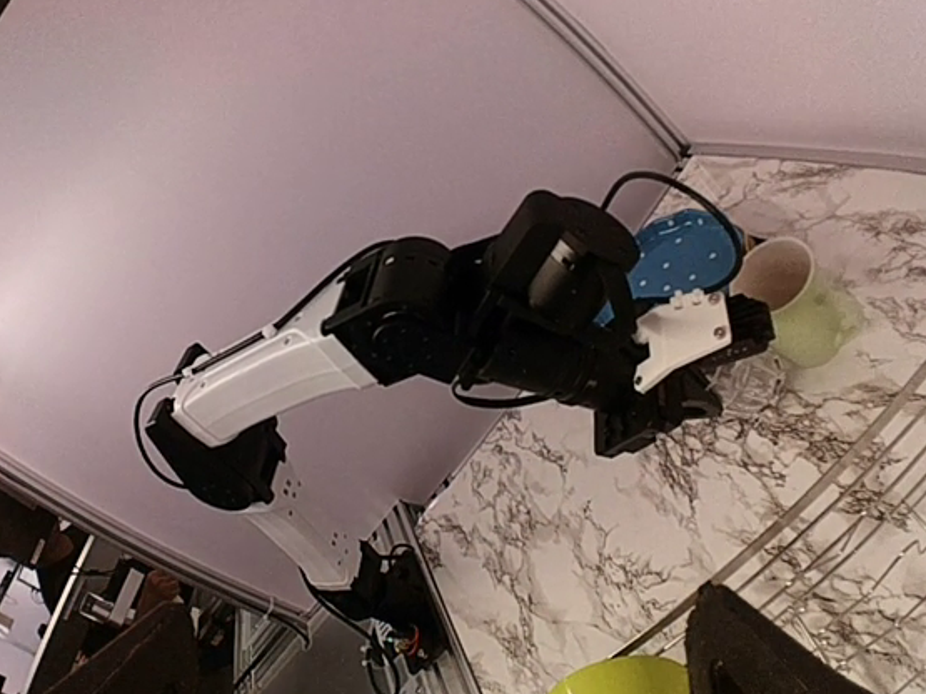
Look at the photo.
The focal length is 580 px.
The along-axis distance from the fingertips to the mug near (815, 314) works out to 29.9cm.
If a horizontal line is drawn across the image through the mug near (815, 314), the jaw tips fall below it.
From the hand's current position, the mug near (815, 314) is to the right.
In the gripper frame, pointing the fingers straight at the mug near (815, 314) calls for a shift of 30.4cm to the right and 6.2cm down.
